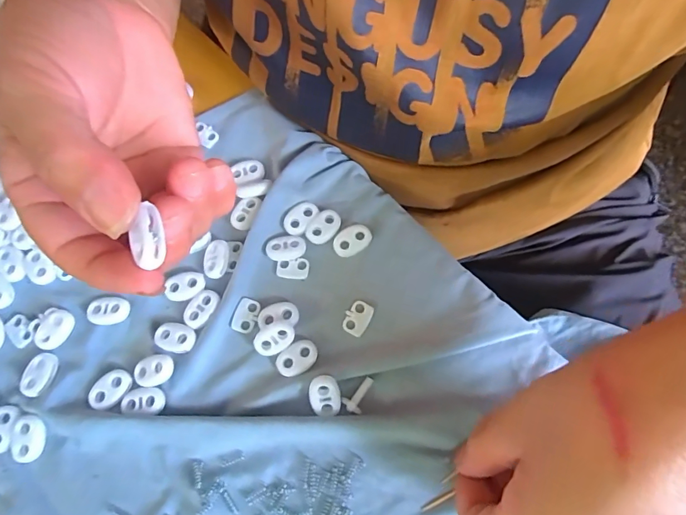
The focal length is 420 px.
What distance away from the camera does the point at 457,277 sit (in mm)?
233

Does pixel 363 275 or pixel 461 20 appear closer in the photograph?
pixel 461 20

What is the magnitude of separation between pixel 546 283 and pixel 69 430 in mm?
315

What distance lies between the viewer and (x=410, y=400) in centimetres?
21.0

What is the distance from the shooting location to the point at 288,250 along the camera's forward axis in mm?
234

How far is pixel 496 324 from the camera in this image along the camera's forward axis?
0.729 ft

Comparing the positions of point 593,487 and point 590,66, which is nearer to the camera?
point 593,487

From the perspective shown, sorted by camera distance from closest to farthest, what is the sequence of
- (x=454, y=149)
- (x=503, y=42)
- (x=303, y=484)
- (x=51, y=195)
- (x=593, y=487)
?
(x=593, y=487) < (x=51, y=195) < (x=503, y=42) < (x=303, y=484) < (x=454, y=149)

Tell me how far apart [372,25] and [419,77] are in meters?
0.03

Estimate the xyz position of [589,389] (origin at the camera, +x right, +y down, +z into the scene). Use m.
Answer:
(0.079, 0.042, 0.134)

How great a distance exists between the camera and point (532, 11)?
0.16 meters

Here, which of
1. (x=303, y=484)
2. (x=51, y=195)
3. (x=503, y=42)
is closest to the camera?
(x=51, y=195)

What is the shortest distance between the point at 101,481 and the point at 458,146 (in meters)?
0.25

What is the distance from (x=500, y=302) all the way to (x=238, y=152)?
181 millimetres

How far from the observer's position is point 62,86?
135 millimetres

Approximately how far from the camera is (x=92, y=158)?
0.424 ft

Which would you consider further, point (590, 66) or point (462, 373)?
point (462, 373)

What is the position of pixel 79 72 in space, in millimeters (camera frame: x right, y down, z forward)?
(-89, -63, 142)

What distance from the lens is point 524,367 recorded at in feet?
0.71

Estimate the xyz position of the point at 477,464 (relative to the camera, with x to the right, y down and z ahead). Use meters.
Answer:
(0.057, 0.088, 0.178)

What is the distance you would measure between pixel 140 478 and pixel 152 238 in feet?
0.47

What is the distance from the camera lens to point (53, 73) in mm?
135

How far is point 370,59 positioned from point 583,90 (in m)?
0.10
